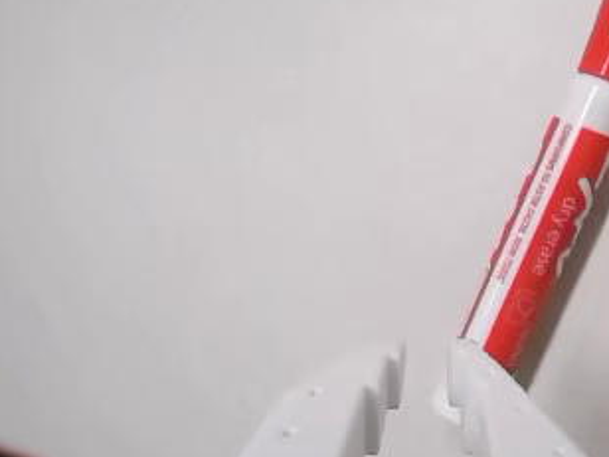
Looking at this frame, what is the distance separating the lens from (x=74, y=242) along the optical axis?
0.293 m

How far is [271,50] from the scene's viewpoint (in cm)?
22.7

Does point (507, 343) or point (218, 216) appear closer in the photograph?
point (507, 343)

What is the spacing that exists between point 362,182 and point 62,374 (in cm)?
16.5

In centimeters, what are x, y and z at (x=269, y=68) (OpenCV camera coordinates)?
(-1.1, -5.1, 22.8)

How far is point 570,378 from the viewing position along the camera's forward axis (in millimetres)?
182

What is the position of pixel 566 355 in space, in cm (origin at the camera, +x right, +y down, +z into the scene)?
(7.2, 3.5, 18.2)

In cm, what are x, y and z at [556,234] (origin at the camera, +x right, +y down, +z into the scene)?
(6.3, 0.1, 16.7)

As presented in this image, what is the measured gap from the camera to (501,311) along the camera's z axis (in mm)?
174

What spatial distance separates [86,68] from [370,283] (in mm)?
145

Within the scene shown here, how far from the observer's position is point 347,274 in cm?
21.9

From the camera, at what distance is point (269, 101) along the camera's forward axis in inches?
9.03

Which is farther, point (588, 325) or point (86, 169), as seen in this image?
point (86, 169)

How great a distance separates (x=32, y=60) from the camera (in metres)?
0.301

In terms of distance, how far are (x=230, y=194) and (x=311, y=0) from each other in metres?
0.070

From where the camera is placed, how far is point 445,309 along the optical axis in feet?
0.663

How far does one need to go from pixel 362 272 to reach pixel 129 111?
11.2 cm

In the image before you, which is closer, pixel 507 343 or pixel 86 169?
pixel 507 343

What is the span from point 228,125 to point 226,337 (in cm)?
7.4

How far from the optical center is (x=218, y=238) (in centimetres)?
24.8

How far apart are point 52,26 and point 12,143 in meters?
0.054
